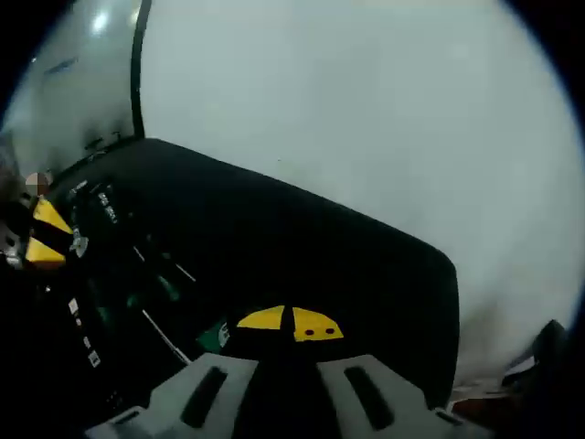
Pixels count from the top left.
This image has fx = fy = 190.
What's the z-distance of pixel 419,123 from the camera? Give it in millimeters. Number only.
213
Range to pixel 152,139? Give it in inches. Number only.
25.5
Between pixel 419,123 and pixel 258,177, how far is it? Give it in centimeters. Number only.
33.0
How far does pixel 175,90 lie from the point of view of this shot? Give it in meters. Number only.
0.434
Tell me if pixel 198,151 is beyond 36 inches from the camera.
Nope
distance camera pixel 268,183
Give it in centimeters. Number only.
39.1
